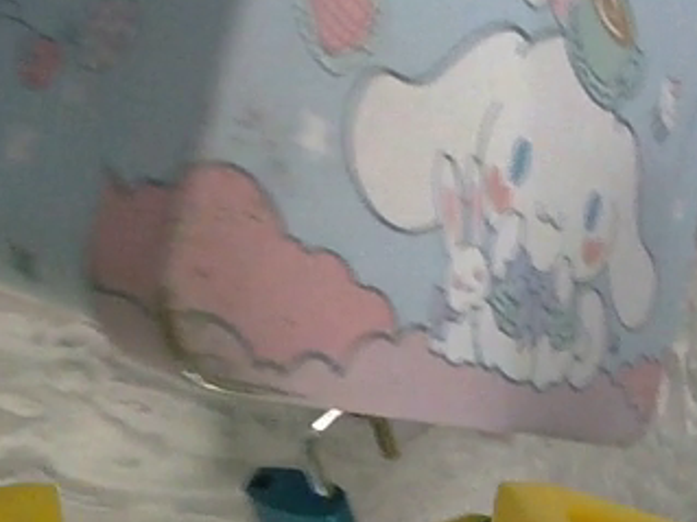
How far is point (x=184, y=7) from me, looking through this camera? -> About 100 mm.
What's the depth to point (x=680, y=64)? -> About 201 mm.
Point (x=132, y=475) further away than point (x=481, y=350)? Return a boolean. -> True
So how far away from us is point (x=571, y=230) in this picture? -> About 170 mm.
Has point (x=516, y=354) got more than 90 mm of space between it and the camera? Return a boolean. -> True
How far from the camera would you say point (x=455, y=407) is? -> About 145 mm.
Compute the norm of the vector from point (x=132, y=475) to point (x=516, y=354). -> About 89 mm.
